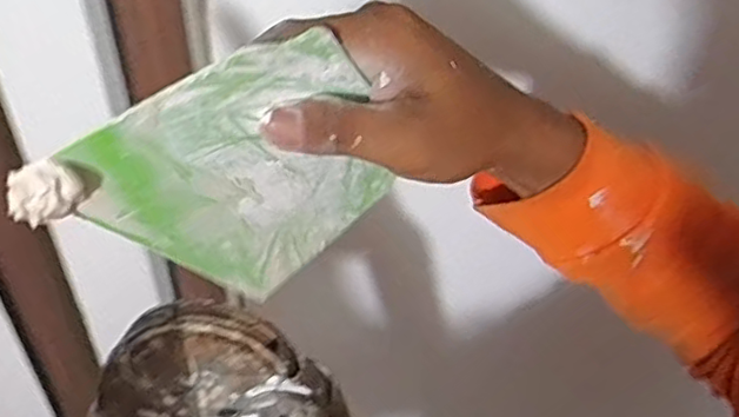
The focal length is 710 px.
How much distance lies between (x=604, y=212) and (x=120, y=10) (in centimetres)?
44.0

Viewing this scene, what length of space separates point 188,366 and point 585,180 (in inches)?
9.37

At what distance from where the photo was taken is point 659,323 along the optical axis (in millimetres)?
408

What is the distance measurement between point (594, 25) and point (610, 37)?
0.017m

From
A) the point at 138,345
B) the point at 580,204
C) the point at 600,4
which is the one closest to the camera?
the point at 580,204

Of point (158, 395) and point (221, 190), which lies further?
point (158, 395)

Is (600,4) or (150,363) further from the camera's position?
(600,4)

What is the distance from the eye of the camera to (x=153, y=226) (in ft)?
1.036

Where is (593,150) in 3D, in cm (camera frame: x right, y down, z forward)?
(10.8, -2.8, 34.3)

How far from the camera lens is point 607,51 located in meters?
0.587

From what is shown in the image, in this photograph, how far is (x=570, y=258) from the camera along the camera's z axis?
0.396 metres

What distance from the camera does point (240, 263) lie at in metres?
0.367

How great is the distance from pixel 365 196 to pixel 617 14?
1.035 feet

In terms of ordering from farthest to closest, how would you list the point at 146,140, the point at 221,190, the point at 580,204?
1. the point at 580,204
2. the point at 221,190
3. the point at 146,140

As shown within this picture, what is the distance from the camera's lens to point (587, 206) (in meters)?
0.351

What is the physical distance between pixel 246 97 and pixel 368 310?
0.567 meters

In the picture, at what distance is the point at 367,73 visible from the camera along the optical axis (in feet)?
0.979

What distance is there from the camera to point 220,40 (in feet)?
1.978

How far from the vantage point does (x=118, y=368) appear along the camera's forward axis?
1.353ft

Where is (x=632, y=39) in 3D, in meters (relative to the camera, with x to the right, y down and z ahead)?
(0.215, -0.138, 0.580)

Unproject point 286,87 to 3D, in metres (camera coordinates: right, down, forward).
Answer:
(-0.033, -0.049, 0.286)

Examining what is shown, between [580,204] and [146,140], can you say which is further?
[580,204]
